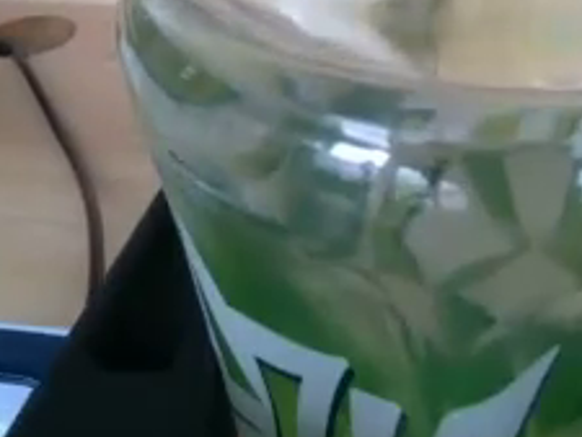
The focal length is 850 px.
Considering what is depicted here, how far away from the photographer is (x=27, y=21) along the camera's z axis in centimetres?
47.9

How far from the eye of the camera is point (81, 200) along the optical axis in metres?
0.35

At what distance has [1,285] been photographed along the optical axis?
317 mm

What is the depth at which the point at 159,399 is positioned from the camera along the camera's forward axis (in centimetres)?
8.0

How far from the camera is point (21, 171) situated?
1.221 ft

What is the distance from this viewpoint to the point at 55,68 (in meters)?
0.44

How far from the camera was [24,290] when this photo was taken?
31.4 centimetres
